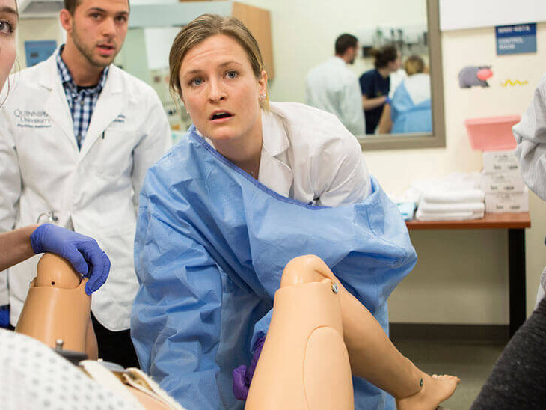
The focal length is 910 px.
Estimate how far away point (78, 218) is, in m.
2.229
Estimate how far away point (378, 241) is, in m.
1.673
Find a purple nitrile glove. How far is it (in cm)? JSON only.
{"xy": [73, 252], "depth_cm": 155.3}
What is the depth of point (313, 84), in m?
3.317
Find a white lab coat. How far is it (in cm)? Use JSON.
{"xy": [66, 179], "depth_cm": 224.8}
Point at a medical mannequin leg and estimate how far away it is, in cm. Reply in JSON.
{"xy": [58, 307], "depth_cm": 148.1}
